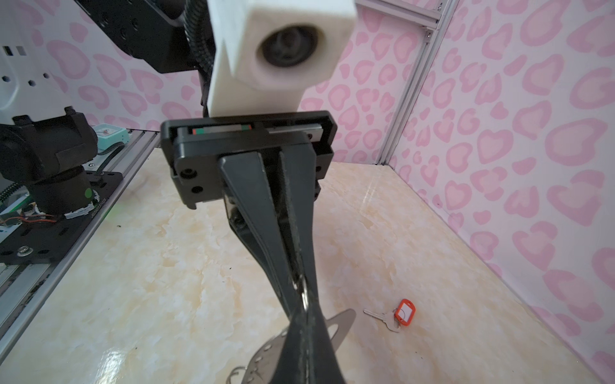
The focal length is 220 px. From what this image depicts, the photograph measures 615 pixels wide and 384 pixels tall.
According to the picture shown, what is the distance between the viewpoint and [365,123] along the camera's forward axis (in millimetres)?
731

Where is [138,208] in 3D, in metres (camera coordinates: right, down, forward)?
(-0.298, 0.026, 0.383)

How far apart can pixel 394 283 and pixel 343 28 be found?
14.95 inches

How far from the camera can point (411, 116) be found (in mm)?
705

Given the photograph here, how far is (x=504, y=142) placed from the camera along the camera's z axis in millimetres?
453

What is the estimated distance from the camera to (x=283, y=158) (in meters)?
0.115

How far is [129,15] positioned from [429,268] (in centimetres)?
50.1

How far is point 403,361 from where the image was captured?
0.273 meters

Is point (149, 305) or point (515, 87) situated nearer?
point (149, 305)

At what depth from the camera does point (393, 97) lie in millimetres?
703

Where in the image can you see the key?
(383, 318)

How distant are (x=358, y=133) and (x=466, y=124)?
306 mm

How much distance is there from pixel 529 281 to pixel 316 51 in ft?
1.877

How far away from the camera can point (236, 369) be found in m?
0.234

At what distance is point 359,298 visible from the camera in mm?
330

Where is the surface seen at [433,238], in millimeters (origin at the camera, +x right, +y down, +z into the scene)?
(283, 96, 478)

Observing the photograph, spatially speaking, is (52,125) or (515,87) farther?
(515,87)

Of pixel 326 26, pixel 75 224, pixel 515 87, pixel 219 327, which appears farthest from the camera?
pixel 515 87
